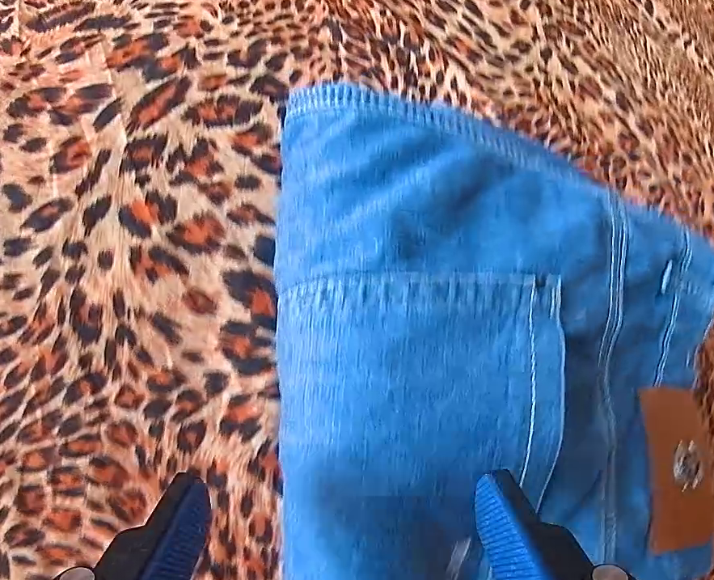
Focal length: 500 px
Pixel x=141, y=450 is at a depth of 6.3 inches.
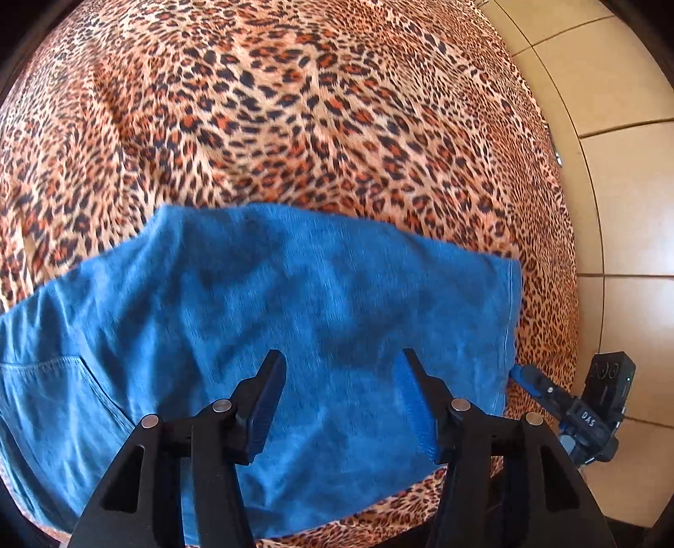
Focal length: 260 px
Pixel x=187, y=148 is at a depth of 5.7 inches.
